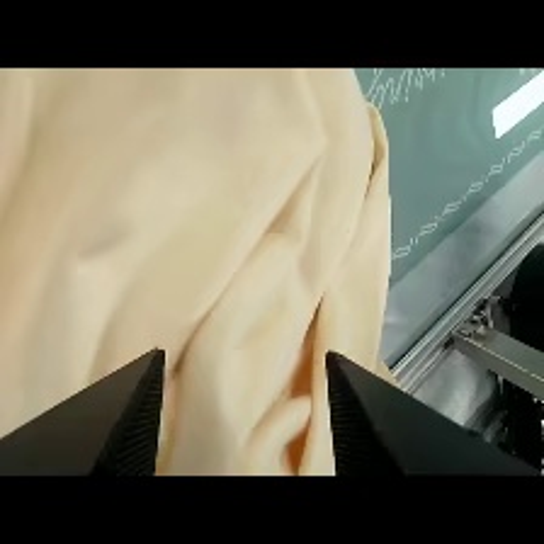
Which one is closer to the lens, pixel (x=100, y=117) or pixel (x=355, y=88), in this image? pixel (x=100, y=117)
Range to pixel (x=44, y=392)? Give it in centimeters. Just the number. 26.5
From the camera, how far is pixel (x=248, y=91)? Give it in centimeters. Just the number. 31.6
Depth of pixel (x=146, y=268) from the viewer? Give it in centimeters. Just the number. 28.9
